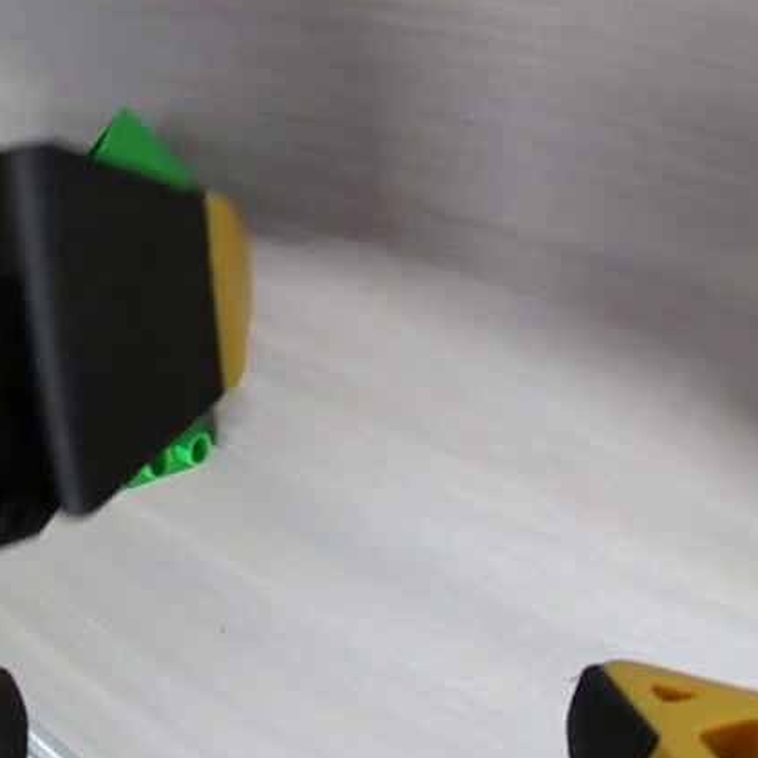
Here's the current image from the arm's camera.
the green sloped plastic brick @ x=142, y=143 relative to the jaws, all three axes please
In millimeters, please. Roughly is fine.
48 mm to the left, then 40 mm up, then 143 mm forward
